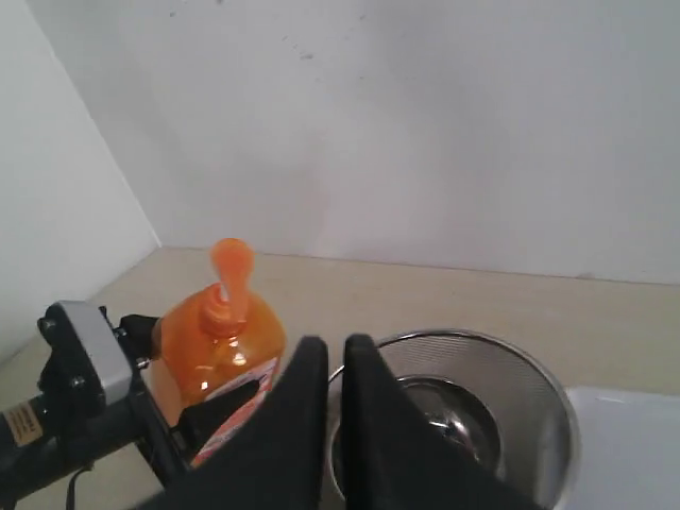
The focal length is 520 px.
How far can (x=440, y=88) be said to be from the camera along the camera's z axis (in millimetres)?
578

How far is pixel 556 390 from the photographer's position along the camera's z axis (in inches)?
16.72

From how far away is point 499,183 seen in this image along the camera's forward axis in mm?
614

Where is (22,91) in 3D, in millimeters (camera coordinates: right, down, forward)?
(-508, -228, 851)

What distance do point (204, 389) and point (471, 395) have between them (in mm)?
213

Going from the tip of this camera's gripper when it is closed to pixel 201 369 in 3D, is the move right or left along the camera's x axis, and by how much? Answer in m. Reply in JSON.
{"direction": "left", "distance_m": 0.095}

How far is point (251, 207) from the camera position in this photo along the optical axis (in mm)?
866

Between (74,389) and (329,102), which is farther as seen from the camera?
(329,102)

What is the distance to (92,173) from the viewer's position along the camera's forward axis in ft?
3.134

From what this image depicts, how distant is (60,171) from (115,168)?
0.100m

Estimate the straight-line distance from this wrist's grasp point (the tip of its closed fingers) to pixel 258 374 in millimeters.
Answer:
283

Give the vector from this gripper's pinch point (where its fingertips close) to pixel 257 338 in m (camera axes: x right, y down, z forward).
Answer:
(-0.058, 0.045, 0.262)

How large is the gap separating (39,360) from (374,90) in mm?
655

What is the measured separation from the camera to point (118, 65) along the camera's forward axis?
818 millimetres

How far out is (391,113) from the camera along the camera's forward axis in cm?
62.9

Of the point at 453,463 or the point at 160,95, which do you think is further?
the point at 160,95

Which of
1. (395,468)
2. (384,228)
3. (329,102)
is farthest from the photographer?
(384,228)

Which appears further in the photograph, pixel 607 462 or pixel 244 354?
pixel 607 462

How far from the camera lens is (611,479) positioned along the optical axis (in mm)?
426

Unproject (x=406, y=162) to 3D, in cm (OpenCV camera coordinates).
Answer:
(8.5, -9.0, 66.0)

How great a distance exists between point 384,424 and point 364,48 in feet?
1.863

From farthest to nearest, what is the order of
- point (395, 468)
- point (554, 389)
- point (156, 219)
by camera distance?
point (156, 219) > point (554, 389) > point (395, 468)

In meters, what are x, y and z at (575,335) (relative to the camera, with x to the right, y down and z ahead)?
(0.257, 0.111, 0.574)

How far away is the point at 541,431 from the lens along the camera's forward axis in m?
0.425

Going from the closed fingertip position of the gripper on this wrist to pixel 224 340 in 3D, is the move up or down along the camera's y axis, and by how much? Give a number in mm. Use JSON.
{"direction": "down", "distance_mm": 44}

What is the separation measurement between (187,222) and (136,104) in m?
0.232

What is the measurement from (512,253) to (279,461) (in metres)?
0.640
